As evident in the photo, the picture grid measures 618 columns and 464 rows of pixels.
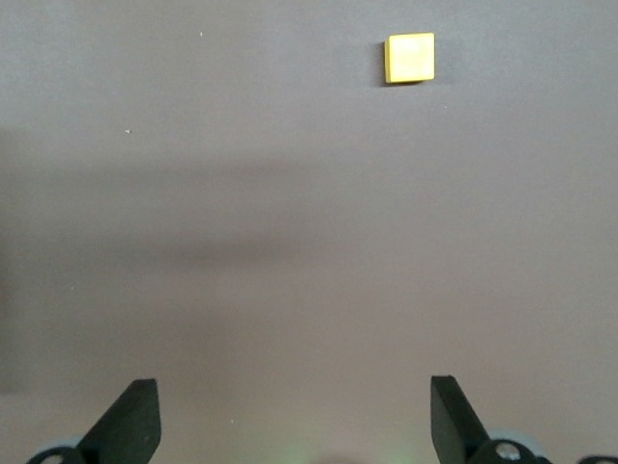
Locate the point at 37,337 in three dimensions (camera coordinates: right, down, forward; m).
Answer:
(-0.393, 0.153, 0.685)

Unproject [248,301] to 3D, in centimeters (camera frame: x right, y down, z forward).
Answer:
(-8.4, 9.7, 65.0)

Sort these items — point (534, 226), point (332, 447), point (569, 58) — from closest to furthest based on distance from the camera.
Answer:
point (569, 58)
point (534, 226)
point (332, 447)

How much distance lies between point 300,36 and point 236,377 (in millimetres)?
477

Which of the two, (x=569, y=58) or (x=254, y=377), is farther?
(x=254, y=377)

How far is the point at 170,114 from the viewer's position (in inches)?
23.06

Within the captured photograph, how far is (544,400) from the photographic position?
66.8 cm

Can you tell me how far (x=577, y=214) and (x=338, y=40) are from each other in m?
0.38

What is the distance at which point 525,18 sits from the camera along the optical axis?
20.88 inches

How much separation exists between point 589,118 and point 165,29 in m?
0.54

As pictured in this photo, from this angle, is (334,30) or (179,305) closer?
(334,30)

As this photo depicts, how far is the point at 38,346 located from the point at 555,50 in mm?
805

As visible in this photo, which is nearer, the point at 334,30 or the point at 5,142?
the point at 334,30

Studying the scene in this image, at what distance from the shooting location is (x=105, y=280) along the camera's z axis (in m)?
0.65

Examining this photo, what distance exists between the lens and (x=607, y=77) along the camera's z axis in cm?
54.2

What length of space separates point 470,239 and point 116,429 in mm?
555

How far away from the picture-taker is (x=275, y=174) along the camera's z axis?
0.60 metres

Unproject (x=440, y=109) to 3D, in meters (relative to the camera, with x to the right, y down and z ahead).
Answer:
(0.164, -0.153, 0.565)

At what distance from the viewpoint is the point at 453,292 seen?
2.068ft

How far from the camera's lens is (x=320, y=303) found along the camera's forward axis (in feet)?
2.12

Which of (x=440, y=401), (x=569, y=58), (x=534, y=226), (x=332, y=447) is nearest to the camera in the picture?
(x=440, y=401)

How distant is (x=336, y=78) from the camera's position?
56.2cm

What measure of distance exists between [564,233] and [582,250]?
0.04m
